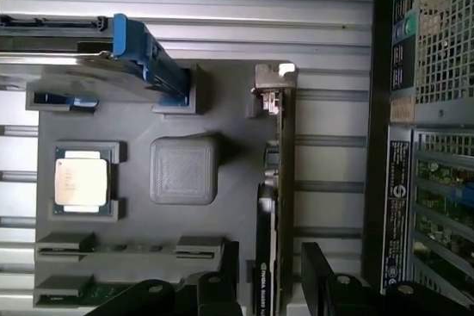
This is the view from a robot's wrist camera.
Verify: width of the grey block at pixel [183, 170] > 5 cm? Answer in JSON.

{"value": false}

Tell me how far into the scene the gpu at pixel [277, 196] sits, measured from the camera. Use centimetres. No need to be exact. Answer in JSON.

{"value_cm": 22}

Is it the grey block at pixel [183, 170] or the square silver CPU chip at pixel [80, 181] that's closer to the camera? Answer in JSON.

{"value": "grey block"}

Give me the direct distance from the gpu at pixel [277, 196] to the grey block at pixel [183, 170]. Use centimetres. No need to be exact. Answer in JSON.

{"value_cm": 9}

